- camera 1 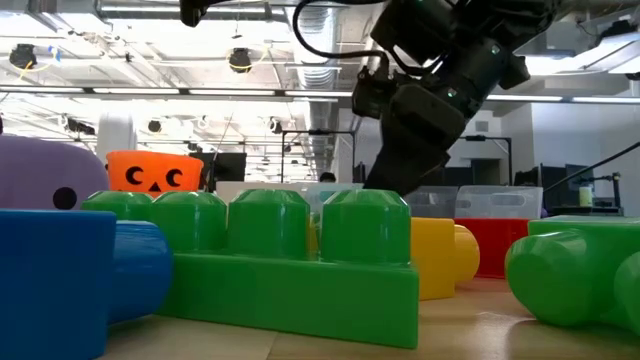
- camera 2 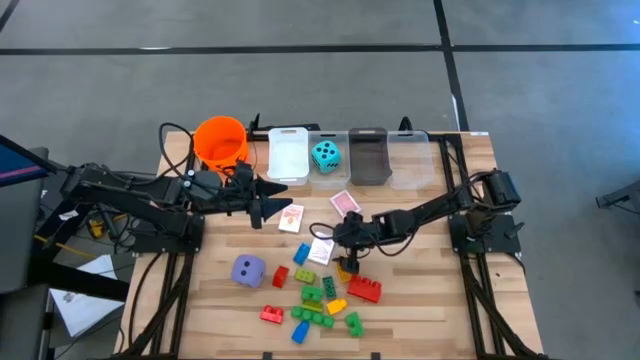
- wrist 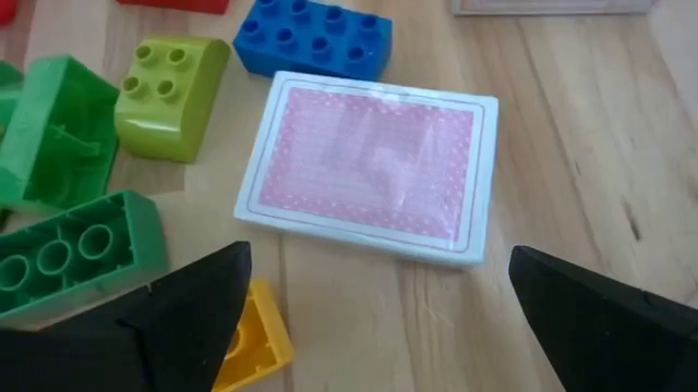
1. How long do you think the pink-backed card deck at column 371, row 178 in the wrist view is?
9.1 centimetres.
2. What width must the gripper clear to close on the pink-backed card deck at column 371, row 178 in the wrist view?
6.4 centimetres.
